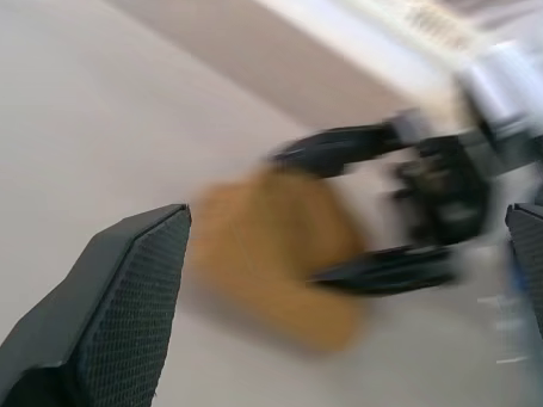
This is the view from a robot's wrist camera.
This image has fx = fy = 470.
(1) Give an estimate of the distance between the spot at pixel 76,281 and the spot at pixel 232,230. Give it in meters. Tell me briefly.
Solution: 0.135 m
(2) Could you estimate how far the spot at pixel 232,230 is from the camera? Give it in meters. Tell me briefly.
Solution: Approximately 0.206 m.
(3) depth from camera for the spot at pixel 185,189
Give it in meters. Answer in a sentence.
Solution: The depth is 0.244 m.
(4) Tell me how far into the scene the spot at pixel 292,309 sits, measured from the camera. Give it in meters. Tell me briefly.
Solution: 0.204 m from the camera.
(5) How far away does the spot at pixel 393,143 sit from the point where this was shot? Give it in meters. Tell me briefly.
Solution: Roughly 0.253 m from the viewpoint.
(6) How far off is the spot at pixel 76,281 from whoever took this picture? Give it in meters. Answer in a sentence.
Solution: I'd say 0.071 m.
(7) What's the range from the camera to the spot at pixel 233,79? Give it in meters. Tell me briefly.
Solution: 0.360 m, roughly.
